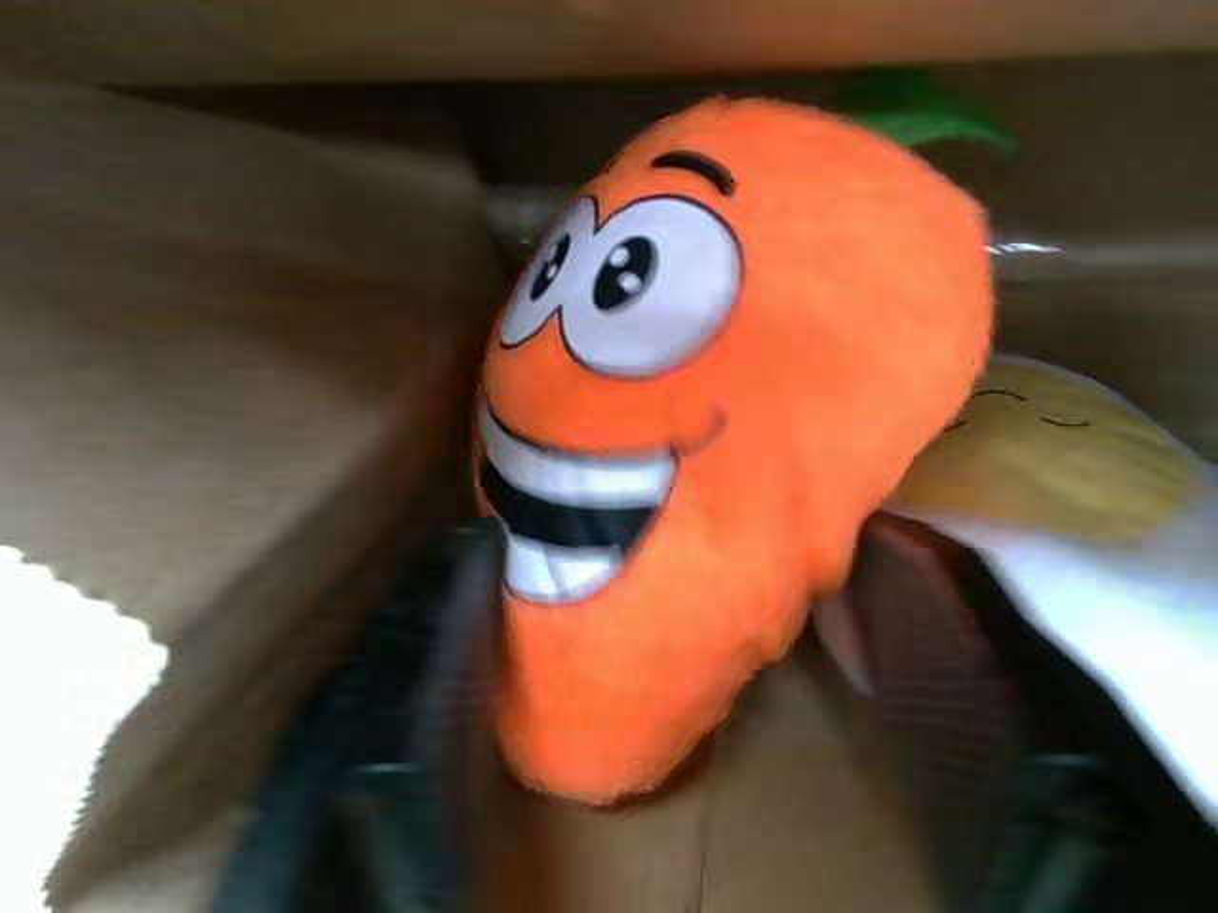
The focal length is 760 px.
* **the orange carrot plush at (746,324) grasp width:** 62 mm.
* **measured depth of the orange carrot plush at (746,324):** 92 mm.
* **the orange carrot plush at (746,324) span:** 89 mm.
